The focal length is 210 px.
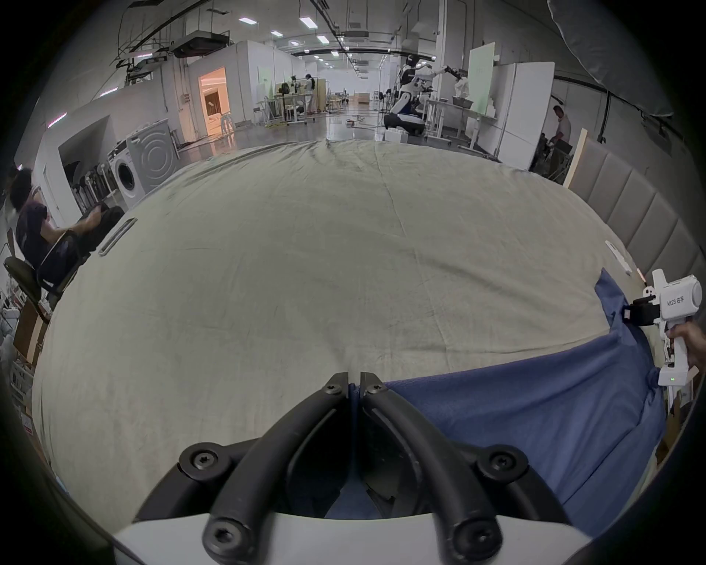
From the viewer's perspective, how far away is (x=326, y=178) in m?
0.390

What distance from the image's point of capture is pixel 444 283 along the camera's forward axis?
21.7cm

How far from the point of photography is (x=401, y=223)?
0.287 meters

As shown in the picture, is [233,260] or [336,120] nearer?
[233,260]

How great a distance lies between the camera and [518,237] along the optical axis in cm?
28.8

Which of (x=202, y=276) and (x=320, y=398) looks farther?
(x=202, y=276)

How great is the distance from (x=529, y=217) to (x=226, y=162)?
0.877 metres

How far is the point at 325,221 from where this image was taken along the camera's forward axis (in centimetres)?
28.7

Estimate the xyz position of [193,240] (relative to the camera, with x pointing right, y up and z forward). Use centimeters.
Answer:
(-25.7, 6.9, 26.9)

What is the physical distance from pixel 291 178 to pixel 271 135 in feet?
13.770

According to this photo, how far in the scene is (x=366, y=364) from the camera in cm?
16.1

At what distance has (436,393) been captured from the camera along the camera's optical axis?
0.422 ft

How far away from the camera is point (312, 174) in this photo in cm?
40.6

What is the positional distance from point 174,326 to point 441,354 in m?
0.275

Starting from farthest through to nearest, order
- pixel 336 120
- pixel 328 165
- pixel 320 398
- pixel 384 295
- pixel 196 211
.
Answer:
pixel 336 120 → pixel 328 165 → pixel 196 211 → pixel 384 295 → pixel 320 398

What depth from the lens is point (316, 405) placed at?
0.250 feet

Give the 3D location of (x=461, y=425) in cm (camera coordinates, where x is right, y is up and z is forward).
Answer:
(7.9, -10.3, 11.6)

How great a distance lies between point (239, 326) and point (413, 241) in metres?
0.227

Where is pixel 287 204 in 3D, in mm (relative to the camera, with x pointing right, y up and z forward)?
(-109, 132, 324)

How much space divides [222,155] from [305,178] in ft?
1.779

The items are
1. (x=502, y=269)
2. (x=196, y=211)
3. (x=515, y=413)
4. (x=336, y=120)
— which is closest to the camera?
(x=515, y=413)

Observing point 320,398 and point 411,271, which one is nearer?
point 320,398

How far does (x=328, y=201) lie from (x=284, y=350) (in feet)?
0.826
